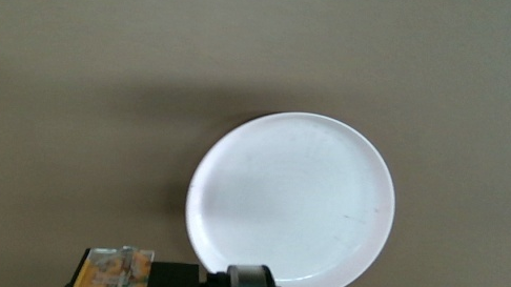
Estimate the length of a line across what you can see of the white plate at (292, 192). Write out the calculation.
True size ≈ 18.4 cm
Edges: (197, 167), (386, 238)
Size in pixels = √((386 − 197)² + (238 − 167)²) = 202 px
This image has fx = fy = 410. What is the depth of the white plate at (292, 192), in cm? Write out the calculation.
Depth = focal length × true size ÷ size in pixels = 410 × 18.4 ÷ 202 = 37.3 cm
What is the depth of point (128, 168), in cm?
37.6
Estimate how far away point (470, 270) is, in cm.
39.6
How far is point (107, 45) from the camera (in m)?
0.346
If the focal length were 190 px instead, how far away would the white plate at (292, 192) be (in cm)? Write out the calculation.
Depth = focal length × true size ÷ size in pixels = 190 × 18.4 ÷ 202 = 17.3 cm
